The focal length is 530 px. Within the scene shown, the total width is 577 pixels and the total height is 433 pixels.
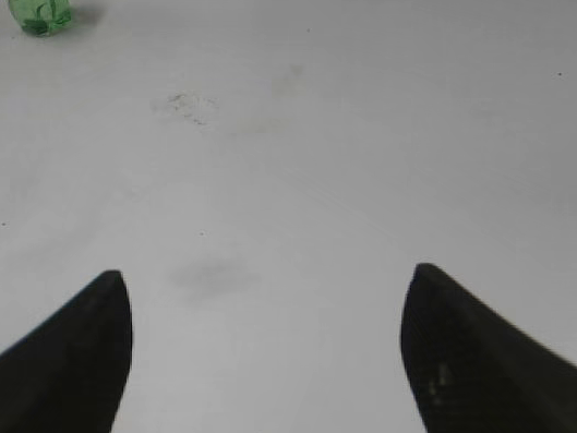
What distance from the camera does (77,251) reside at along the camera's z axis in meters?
0.39

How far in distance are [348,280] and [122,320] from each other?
0.889 ft

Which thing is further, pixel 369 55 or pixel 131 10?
pixel 131 10

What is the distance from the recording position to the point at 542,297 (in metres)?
0.36

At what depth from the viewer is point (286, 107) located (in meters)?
0.48

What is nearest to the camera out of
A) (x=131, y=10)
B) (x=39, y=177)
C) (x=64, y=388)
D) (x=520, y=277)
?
(x=64, y=388)

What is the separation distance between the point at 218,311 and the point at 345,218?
4.57 inches

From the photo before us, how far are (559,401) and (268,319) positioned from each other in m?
0.29

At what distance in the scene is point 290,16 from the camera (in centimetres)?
55.8

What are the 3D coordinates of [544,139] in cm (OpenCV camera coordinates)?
(20.7, -6.3, 43.9)

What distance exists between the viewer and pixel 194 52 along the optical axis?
1.739ft

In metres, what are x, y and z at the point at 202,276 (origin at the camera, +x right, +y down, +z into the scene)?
(-0.061, 0.042, 0.376)

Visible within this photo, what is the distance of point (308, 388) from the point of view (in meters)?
0.33

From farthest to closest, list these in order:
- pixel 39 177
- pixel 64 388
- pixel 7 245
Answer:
pixel 39 177
pixel 7 245
pixel 64 388

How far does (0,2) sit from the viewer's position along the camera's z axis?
0.60m

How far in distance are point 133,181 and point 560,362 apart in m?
0.39

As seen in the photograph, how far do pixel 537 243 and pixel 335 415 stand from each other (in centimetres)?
18.6

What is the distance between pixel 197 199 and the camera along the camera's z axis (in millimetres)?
418

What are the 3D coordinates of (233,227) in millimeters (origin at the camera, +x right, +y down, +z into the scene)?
(-41, 8, 400)

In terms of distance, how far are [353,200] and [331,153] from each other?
0.05 metres

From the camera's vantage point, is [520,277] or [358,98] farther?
[358,98]

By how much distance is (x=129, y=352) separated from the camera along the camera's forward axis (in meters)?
0.12

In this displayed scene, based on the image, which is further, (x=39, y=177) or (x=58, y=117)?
(x=58, y=117)
